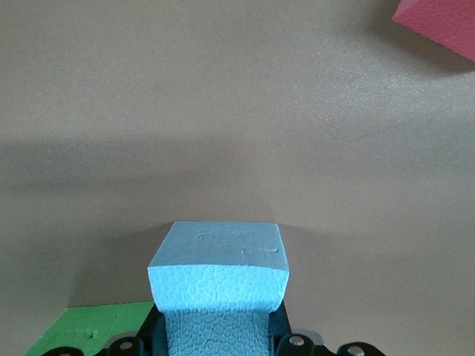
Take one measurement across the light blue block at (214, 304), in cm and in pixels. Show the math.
True size ≈ 5.1 cm
Edge pixels: (156, 304), (278, 306)
Apparent size = √((278 − 156)² + (306 − 304)²) = 122 px
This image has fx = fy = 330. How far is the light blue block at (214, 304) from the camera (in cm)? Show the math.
Distance from the camera = focal length × true size ÷ apparent size = 330 × 5.1 ÷ 122 = 13.8 cm
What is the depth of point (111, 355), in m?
0.108
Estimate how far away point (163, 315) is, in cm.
14.0
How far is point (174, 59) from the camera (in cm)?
17.3
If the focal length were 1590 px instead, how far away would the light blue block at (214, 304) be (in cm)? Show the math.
Distance from the camera = focal length × true size ÷ apparent size = 1590 × 5.1 ÷ 122 = 66.5 cm
